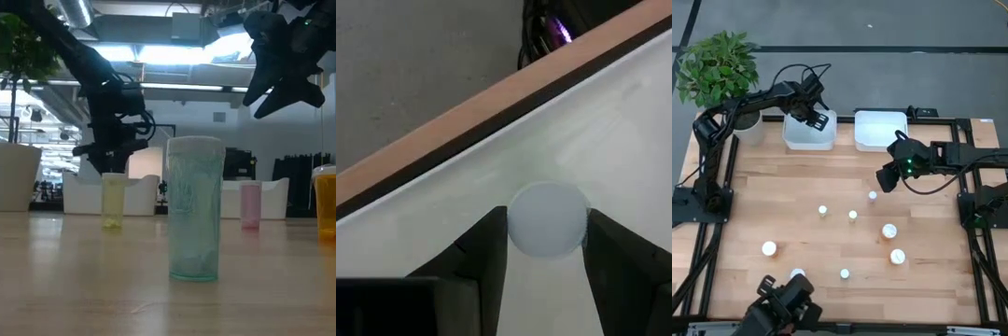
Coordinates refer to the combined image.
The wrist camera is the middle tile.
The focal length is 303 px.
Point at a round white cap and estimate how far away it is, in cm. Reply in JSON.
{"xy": [544, 218], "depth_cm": 9.7}
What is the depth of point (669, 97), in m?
0.17
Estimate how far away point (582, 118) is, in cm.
16.6
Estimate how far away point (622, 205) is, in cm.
17.0
